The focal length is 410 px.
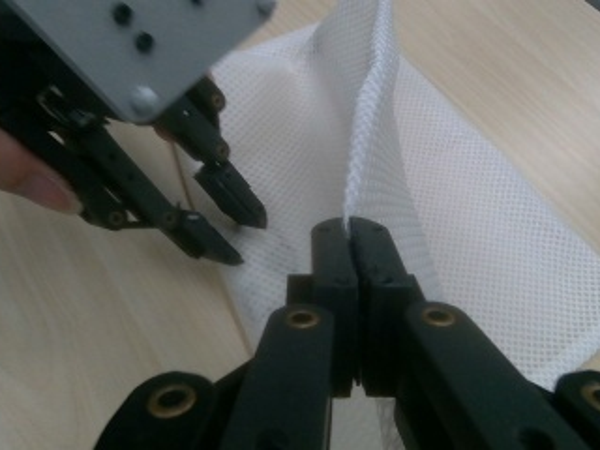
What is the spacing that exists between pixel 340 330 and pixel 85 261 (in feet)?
0.611

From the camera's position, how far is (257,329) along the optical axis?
8.36 inches

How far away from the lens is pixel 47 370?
193 millimetres

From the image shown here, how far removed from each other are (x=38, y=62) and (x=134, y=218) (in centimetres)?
7.2

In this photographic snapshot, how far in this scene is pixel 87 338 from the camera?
0.202 metres

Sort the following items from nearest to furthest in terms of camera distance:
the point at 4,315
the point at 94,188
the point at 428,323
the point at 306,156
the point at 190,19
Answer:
the point at 428,323 → the point at 190,19 → the point at 94,188 → the point at 4,315 → the point at 306,156

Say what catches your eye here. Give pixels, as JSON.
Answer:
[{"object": "mesh cloth", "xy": [495, 233]}]

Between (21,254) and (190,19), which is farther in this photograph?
(21,254)

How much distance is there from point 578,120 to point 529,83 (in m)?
0.048

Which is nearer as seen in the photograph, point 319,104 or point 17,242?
point 17,242

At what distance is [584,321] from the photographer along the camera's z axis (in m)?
0.237

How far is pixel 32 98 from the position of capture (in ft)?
0.439

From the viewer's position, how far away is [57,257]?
0.218 meters

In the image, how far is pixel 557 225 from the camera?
0.263m

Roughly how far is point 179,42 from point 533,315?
0.763 ft

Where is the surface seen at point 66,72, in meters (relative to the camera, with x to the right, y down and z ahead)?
(-0.074, -0.049, 0.131)

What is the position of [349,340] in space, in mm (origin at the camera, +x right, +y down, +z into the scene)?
(10, 22, 78)

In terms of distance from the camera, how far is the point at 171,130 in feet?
0.600
